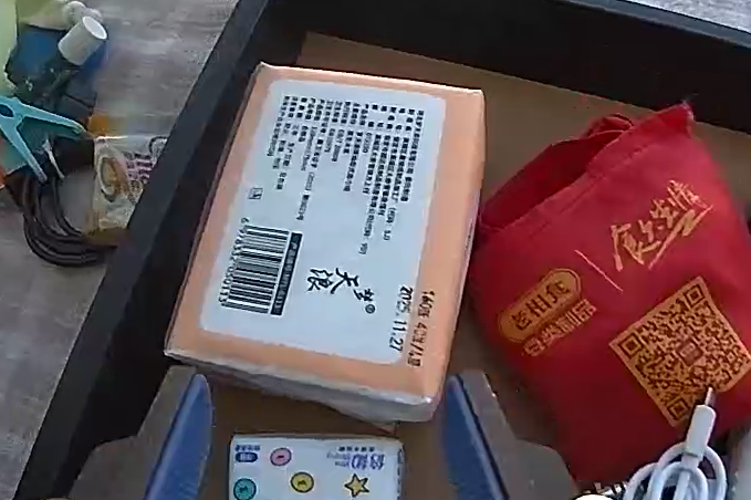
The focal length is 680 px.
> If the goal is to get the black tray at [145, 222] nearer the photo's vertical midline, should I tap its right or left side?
left
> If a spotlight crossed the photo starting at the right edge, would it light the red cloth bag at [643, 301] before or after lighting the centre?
before
